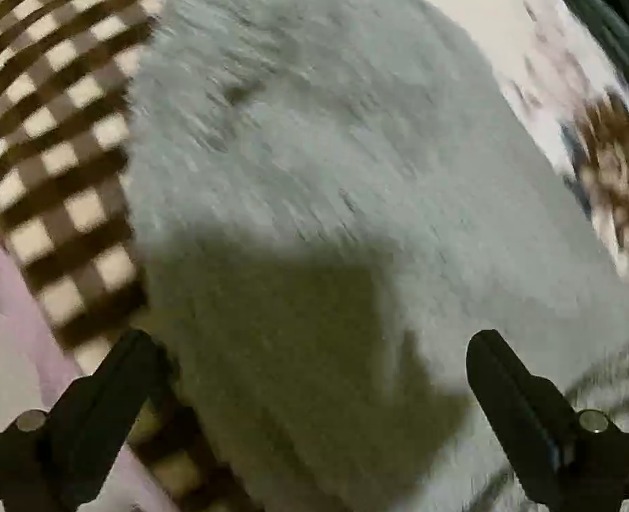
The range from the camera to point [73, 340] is 15.4 centimeters.
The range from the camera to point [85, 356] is 15.5 centimeters.
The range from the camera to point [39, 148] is 16.4 centimeters.
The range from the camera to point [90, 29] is 18.0 centimeters.
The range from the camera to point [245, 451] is 16.1 centimeters.
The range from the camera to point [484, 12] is 26.2 centimeters.
